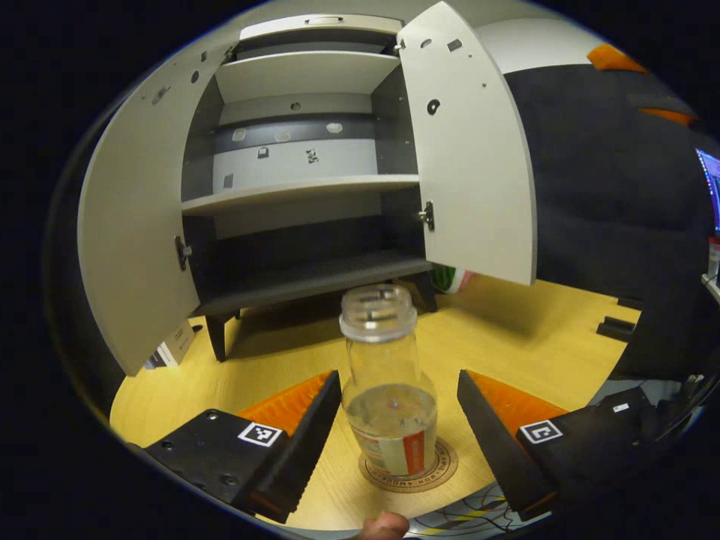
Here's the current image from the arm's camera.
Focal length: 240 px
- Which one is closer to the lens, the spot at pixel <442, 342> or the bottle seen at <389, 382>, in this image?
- Going with the bottle seen at <389, 382>.
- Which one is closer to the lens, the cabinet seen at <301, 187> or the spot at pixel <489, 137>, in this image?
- Going with the spot at pixel <489, 137>.
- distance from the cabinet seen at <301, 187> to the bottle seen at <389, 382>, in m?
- That's roughly 0.342 m.
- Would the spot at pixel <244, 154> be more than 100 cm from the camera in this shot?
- nope
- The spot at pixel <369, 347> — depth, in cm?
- It's about 10.5 cm away.
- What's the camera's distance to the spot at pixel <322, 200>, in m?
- It's about 0.619 m away.
